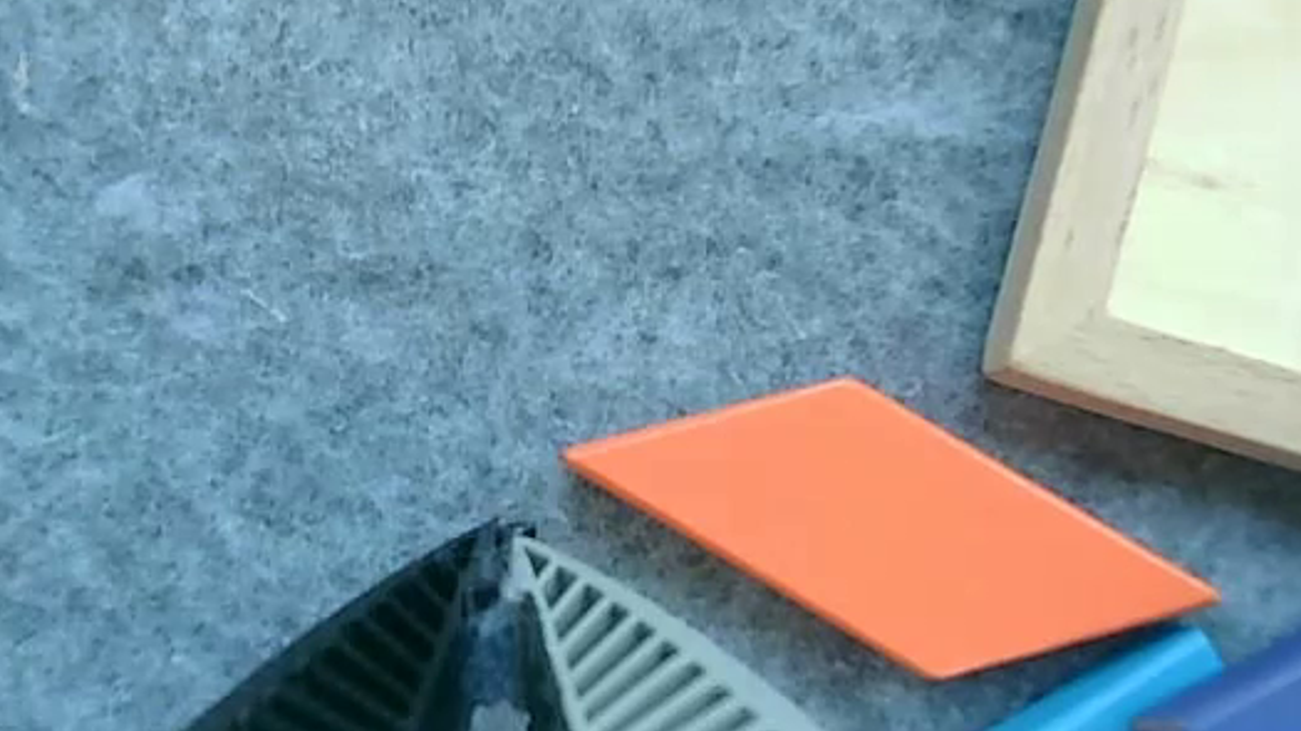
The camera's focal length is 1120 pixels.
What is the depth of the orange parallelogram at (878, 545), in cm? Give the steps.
Real size ≈ 2.5 cm
Endpoints: (833, 623), (946, 431)
Size in the image = √((946 − 833)² + (623 − 431)²) = 223 px
Distance from the camera = focal length × real size ÷ size in the image = 1120 × 2.5 ÷ 223 = 12.6 cm
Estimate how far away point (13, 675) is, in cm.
12.9
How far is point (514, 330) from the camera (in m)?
0.13
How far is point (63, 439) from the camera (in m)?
0.13
